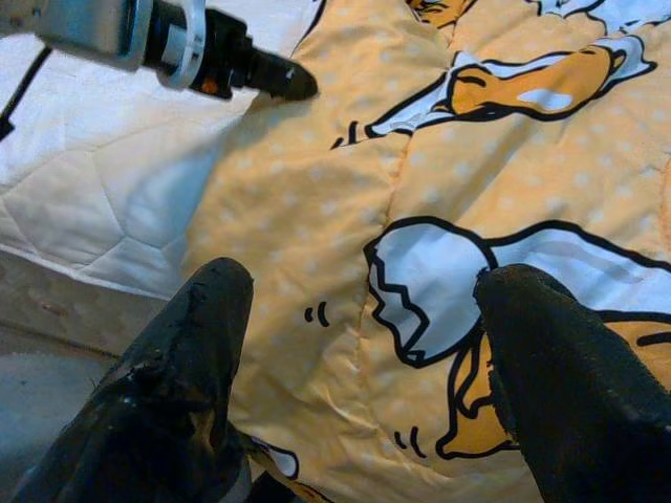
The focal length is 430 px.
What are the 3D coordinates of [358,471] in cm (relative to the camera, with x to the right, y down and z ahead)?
(1.9, 18.3, 34.4)

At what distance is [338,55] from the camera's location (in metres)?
0.368

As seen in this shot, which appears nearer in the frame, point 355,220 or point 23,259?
point 355,220

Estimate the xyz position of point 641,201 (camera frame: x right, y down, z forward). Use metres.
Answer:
(0.191, -0.029, 0.262)

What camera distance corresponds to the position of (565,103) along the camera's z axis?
0.992 ft

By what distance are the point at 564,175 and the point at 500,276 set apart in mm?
220

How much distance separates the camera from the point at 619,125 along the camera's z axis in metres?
0.292

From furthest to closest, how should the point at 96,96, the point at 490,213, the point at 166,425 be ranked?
1. the point at 96,96
2. the point at 490,213
3. the point at 166,425

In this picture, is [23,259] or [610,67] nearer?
[610,67]

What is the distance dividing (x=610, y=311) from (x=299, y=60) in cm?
30.5

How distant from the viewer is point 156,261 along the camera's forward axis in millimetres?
382

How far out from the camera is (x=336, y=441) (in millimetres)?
347

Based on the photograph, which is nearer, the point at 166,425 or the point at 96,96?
the point at 166,425

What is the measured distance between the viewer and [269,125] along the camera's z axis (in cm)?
34.4

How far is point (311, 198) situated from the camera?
305 millimetres

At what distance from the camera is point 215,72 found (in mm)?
297

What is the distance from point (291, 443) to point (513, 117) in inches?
12.98

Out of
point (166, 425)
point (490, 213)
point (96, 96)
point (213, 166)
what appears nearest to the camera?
point (166, 425)

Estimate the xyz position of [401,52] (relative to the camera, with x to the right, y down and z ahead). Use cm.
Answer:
(5.6, -16.5, 35.8)

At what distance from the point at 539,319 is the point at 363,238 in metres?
0.218

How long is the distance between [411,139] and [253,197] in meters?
0.123

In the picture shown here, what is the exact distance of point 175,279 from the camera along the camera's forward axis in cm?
38.0

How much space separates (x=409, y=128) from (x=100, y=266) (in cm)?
31.3
